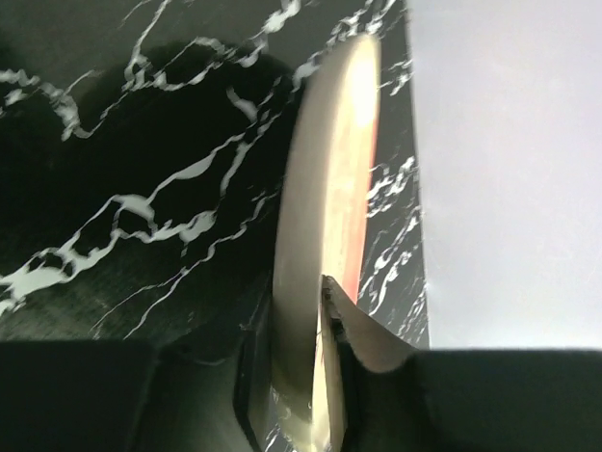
In camera coordinates, pixel (106, 70) has a depth of 14 cm.
Pixel (72, 85) lies at roughly 13 cm from the camera.
The scene depth at pixel (301, 275) is 11 cm.
